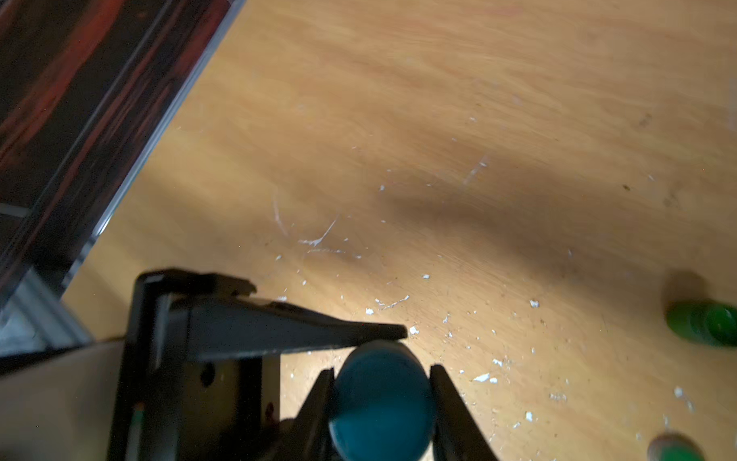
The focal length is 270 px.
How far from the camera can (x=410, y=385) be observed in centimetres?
8.2

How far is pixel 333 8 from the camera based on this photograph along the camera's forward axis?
0.400 m

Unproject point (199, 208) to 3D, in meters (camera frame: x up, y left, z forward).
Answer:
(0.029, 0.235, 0.379)

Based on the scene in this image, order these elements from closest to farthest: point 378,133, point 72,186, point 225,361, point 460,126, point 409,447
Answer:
1. point 409,447
2. point 225,361
3. point 460,126
4. point 378,133
5. point 72,186

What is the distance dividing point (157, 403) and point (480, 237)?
0.269 m

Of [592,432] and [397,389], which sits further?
[592,432]

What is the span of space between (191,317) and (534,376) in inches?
10.86

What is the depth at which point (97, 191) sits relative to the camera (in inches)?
18.12

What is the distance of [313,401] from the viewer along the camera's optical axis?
0.079 meters

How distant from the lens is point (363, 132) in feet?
1.119

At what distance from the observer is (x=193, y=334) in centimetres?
9.8

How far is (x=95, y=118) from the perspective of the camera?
42.5 cm

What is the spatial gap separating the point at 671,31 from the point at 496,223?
267 millimetres

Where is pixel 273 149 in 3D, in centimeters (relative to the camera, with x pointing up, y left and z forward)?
(10.3, 12.9, 37.0)

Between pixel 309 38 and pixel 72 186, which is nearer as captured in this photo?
pixel 309 38

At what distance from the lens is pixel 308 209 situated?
0.337 metres

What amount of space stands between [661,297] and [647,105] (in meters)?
0.179

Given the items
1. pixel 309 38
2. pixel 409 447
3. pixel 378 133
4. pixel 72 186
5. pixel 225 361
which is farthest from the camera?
pixel 72 186

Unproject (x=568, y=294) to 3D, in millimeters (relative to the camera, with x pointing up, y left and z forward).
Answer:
(-56, -187, 251)

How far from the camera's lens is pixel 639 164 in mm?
259

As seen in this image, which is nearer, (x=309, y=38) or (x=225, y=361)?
(x=225, y=361)

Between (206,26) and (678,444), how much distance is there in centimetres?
78.3

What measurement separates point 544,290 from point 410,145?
19.9cm
